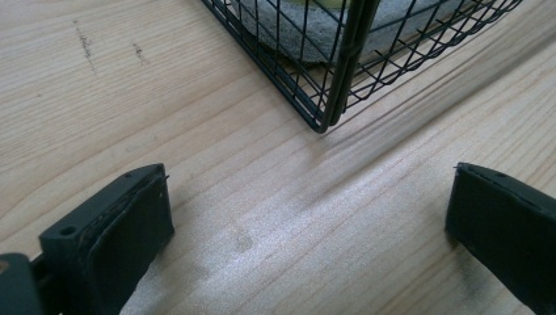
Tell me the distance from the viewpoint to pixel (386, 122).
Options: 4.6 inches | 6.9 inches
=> 4.6 inches
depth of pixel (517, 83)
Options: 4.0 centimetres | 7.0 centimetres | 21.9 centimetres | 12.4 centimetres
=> 12.4 centimetres
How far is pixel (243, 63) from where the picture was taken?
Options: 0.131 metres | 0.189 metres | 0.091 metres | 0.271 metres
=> 0.131 metres
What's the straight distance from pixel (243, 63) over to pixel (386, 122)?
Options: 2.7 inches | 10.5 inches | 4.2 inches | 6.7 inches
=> 2.7 inches
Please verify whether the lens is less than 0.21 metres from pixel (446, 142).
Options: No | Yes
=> Yes
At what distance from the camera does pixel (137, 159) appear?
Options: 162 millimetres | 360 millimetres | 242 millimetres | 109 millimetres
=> 109 millimetres
